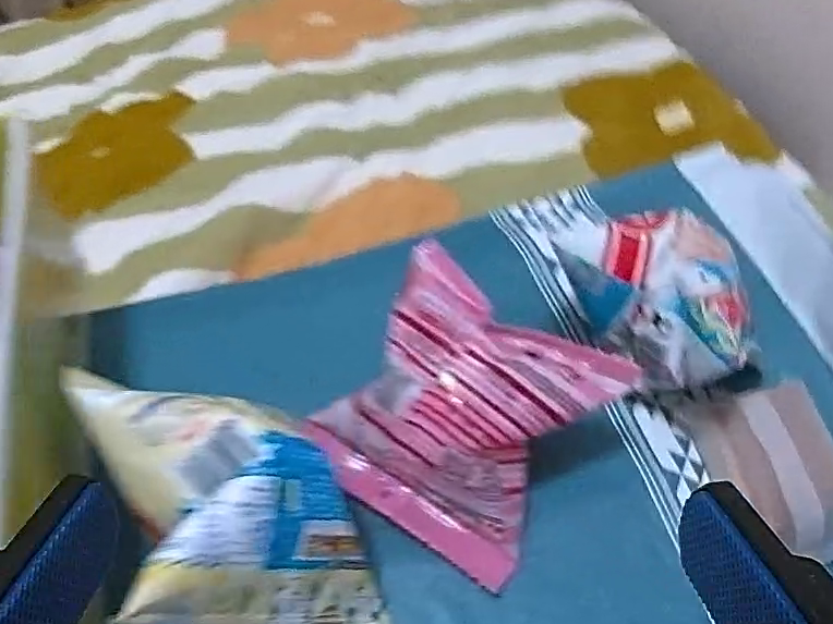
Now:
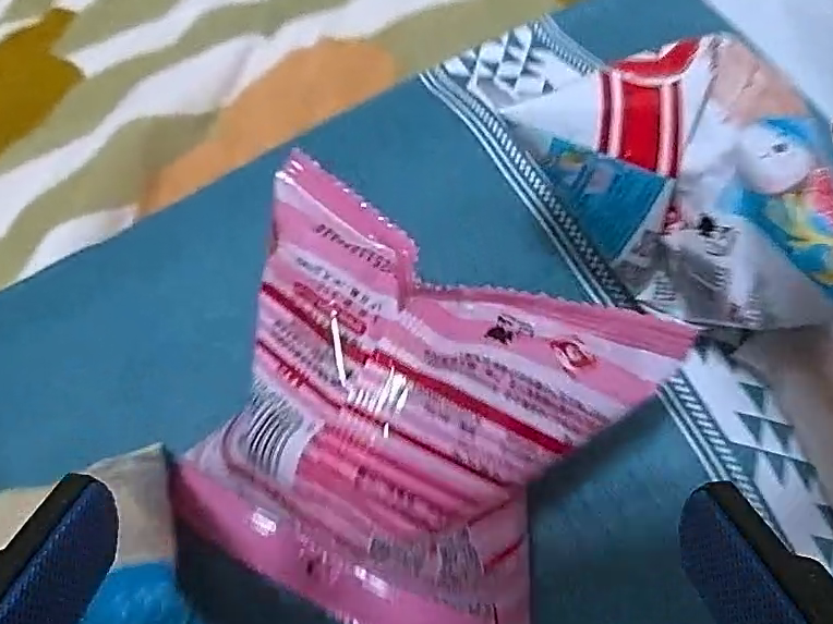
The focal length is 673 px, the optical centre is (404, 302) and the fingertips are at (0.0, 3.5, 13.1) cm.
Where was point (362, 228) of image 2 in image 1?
[462, 288]
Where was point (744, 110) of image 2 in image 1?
[688, 255]
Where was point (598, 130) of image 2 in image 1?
[601, 256]
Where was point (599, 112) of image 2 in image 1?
[602, 247]
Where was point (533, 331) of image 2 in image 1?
[551, 357]
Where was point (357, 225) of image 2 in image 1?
[459, 286]
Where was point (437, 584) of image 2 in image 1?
[474, 493]
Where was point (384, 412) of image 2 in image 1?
[464, 385]
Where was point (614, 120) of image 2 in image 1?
[611, 252]
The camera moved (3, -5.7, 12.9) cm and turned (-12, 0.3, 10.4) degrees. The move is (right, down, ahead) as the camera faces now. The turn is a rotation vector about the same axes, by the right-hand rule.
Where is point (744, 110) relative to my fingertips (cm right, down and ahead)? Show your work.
Match in image 1: (688, 255)
Lens distortion: too large to triangulate
Estimated depth: about 17.3 cm
Right of the camera: about 9.9 cm
Down from the camera: about -5.6 cm
Offset = (right, down, depth) - fingertips = (9.9, -5.6, 17.3) - (0.0, 3.5, 13.1) = (9.9, -9.1, 4.2) cm
Is that point where the fingertips would close? no
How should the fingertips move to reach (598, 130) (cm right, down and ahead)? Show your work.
Match in image 1: (601, 256)
Lens distortion: too large to triangulate
Estimated depth: about 17.7 cm
Right of the camera: about 5.4 cm
Down from the camera: about -4.8 cm
Offset = (right, down, depth) - fingertips = (5.4, -4.8, 17.7) - (0.0, 3.5, 13.1) = (5.4, -8.3, 4.6) cm
Is that point where the fingertips would close? no
